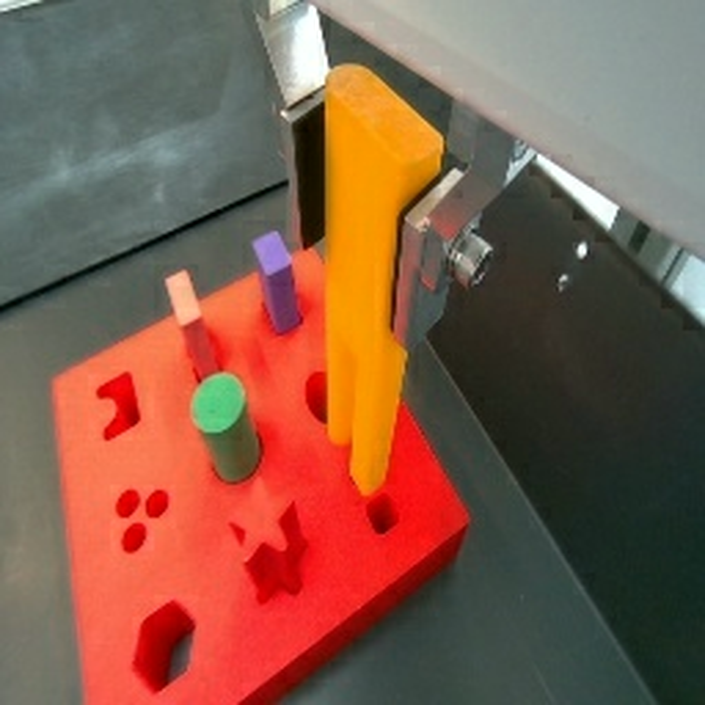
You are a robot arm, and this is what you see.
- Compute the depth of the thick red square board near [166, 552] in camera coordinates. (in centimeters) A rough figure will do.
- 27 centimeters.
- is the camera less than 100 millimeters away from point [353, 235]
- No.
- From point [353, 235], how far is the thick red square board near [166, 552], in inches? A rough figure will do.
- 8 inches.
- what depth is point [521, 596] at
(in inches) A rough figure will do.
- 12 inches.
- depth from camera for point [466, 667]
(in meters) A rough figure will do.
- 0.28 meters.
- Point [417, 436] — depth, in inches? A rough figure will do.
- 12 inches.
